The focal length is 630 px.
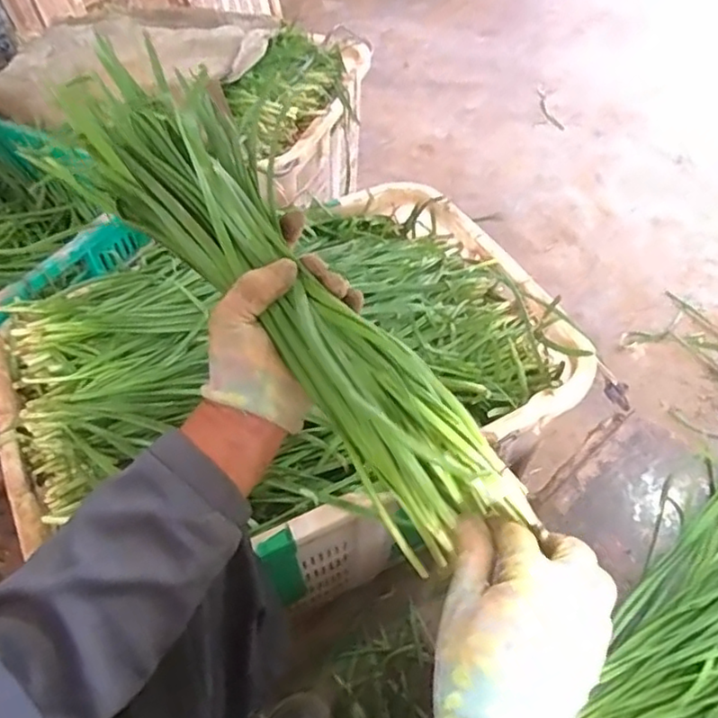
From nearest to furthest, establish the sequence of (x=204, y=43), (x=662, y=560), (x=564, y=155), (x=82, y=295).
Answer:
(x=662, y=560)
(x=82, y=295)
(x=204, y=43)
(x=564, y=155)

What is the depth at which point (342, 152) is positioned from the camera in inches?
52.17

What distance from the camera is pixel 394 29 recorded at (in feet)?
7.56

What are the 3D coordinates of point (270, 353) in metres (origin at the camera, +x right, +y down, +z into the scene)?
(-0.060, -0.004, 0.427)

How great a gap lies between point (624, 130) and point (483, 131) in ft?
1.29

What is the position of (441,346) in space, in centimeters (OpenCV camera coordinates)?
(10.5, -1.5, 80.2)

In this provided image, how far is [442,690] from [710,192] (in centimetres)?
158.7

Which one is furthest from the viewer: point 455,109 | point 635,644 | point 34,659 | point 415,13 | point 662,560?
point 415,13

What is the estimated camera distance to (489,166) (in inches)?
66.79

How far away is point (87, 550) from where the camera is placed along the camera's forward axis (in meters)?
0.39

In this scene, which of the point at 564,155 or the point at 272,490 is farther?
the point at 564,155

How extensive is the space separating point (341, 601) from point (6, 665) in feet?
2.09

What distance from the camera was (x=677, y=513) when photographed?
73.2 cm

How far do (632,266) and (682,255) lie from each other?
114 mm

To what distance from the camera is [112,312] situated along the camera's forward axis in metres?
0.78

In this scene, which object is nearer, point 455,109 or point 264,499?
point 264,499

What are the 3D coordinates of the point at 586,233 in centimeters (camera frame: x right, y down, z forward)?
(53.3, -29.5, 147.5)

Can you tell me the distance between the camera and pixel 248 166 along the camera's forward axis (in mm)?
468

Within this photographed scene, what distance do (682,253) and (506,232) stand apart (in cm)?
39.0

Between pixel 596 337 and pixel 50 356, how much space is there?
1005 millimetres

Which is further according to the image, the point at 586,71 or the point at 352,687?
the point at 586,71

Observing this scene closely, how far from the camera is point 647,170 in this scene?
1.59 metres

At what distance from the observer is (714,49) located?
2.17 meters
